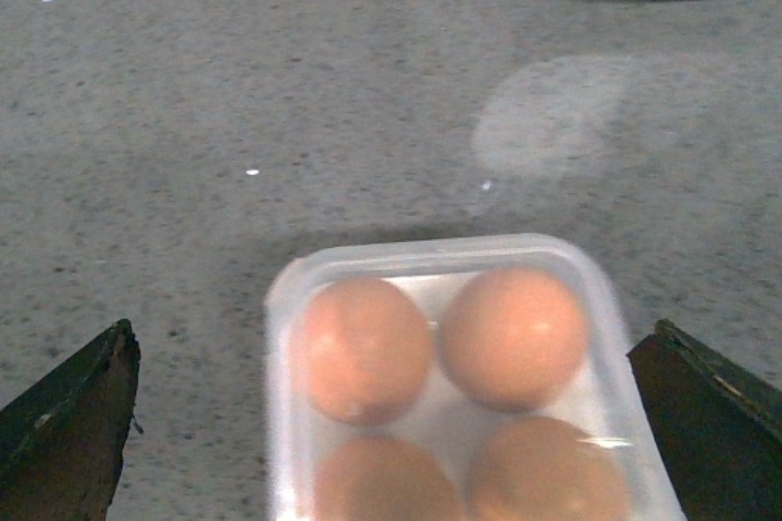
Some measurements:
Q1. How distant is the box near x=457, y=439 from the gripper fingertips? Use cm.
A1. 8.1 centimetres.

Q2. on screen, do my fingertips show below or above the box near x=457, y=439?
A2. Above.

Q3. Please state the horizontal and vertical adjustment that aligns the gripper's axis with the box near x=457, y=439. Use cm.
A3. Right by 2.6 centimetres and down by 6.7 centimetres.

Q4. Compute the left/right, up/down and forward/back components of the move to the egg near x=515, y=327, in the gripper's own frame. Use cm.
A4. Right by 4.2 centimetres, down by 3.9 centimetres and forward by 5.0 centimetres.

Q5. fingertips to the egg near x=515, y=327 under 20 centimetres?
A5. Yes.

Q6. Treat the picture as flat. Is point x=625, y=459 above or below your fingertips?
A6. Below.

